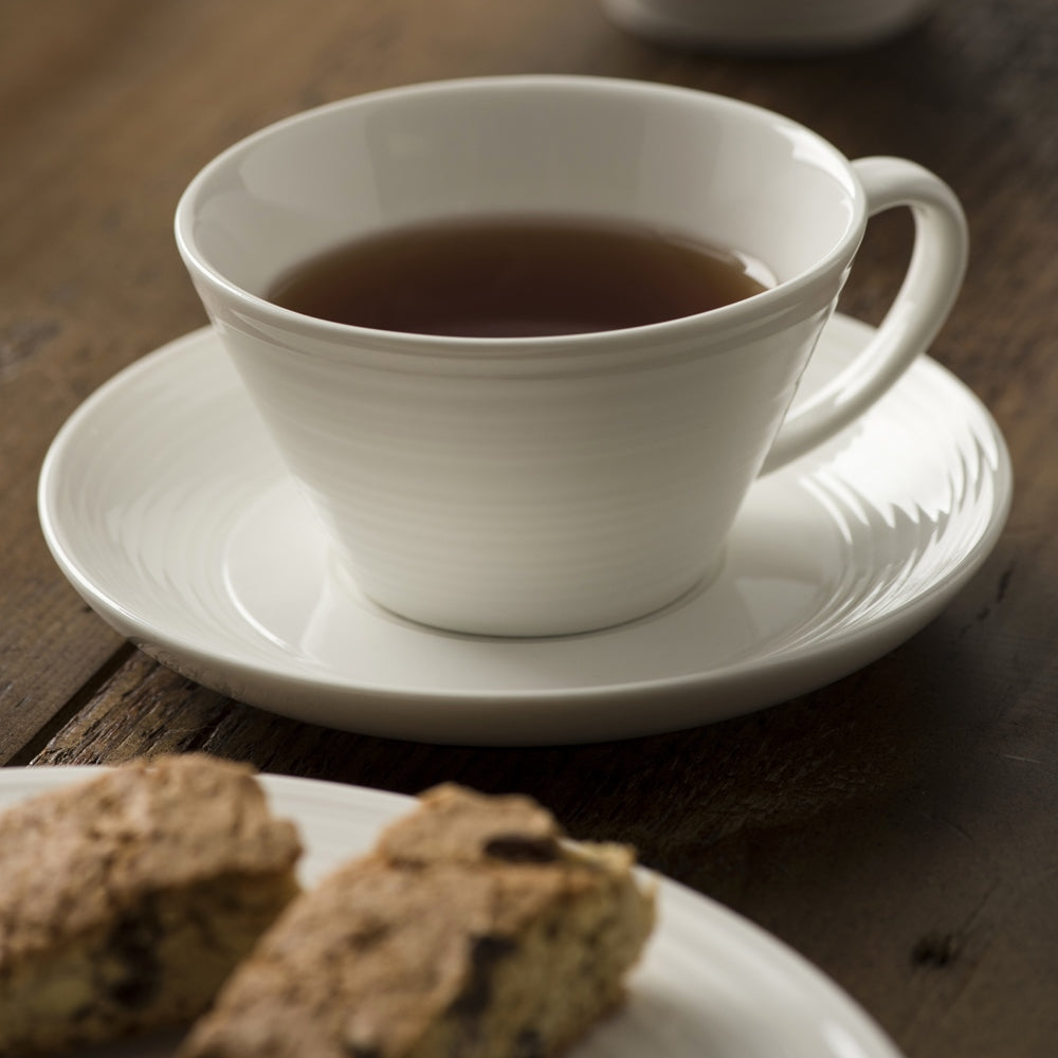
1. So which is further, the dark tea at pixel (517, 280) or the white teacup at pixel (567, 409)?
The dark tea is further.
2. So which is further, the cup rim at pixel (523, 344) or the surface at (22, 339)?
The surface at (22, 339) is further.
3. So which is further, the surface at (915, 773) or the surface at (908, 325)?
The surface at (908, 325) is further.
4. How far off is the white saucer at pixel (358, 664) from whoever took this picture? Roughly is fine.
About 0.37 metres.
